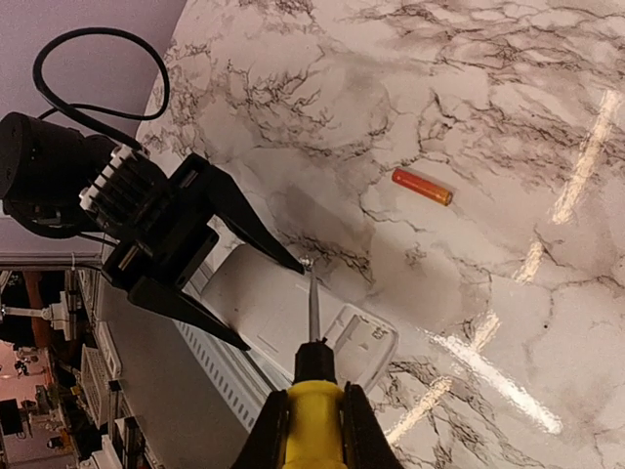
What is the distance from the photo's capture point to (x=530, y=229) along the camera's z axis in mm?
167

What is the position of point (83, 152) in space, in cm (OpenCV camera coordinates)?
(-14.9, -5.3, 18.9)

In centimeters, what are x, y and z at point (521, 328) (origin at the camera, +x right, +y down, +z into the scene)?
(13.0, 5.8, 16.7)

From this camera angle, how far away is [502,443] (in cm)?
16.5

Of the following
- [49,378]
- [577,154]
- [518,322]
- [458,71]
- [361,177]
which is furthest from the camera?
[49,378]

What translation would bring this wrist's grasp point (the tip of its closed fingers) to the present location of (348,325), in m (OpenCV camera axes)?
(0.020, -0.002, 0.077)

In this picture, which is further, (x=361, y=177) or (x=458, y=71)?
(x=361, y=177)

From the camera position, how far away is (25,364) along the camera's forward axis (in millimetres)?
2504

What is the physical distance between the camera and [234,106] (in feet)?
1.18

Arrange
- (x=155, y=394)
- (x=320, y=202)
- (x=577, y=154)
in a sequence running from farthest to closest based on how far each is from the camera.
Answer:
(x=155, y=394)
(x=320, y=202)
(x=577, y=154)

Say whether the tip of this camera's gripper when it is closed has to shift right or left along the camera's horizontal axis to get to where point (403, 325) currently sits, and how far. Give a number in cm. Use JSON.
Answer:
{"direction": "right", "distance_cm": 6.6}

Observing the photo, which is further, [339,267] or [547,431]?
[339,267]

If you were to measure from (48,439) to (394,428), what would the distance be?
3614 mm

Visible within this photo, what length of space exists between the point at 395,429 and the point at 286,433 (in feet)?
0.60

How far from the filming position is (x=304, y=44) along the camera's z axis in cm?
29.0

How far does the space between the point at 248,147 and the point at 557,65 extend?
0.938 ft

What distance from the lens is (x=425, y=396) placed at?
206 mm

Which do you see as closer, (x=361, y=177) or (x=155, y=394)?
(x=361, y=177)

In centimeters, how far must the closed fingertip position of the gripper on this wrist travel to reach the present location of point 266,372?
24.1

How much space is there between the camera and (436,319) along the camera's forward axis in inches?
8.11

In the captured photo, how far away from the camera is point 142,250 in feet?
0.63

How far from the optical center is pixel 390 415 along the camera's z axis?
0.732ft

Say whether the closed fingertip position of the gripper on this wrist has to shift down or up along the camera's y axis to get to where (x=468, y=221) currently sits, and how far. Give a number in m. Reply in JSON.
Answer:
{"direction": "up", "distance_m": 0.058}

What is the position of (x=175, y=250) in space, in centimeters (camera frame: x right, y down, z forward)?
(-8.2, 1.2, 20.3)

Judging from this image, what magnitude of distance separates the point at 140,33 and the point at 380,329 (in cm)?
67.2

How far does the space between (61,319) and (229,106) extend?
1.21 metres

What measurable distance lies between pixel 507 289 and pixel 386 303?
8.6 cm
